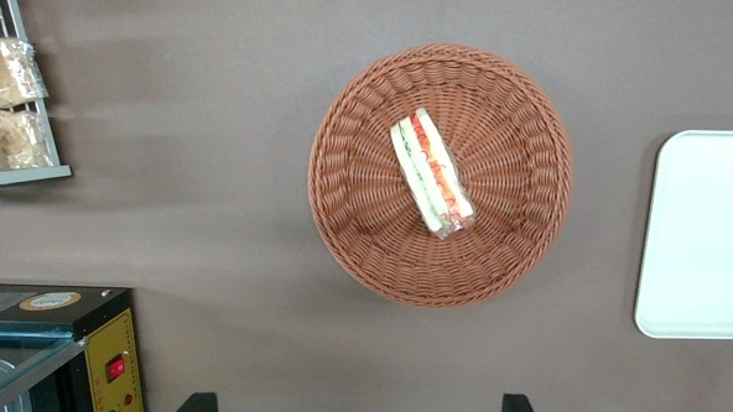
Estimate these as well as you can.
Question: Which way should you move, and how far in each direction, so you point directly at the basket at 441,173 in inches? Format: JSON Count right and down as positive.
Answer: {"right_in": 2.2, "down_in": -2.8}

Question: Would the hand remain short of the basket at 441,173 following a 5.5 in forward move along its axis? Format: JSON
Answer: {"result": true}

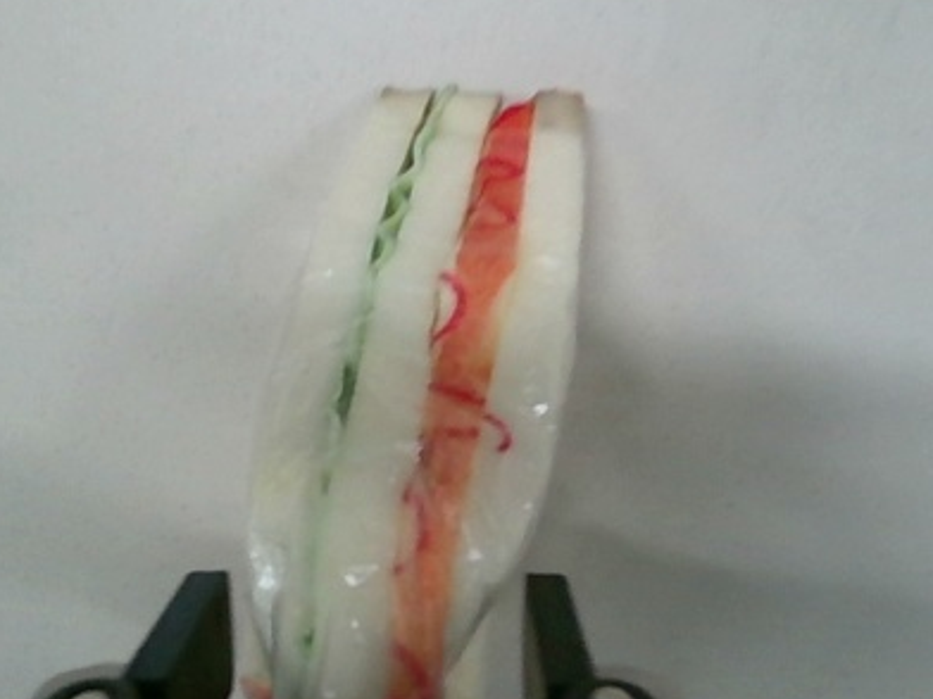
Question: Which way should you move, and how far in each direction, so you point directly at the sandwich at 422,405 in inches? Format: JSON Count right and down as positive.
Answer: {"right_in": 0.3, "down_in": -1.5}

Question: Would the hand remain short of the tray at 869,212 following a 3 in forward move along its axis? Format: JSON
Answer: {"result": false}

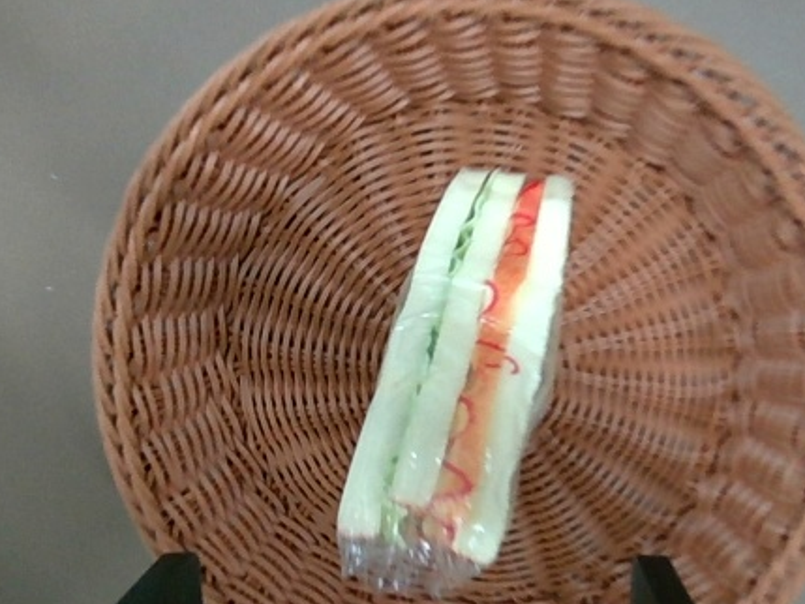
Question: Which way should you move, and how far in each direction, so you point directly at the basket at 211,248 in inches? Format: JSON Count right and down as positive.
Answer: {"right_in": -3.8, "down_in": -2.5}

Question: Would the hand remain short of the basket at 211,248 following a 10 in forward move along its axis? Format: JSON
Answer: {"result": false}

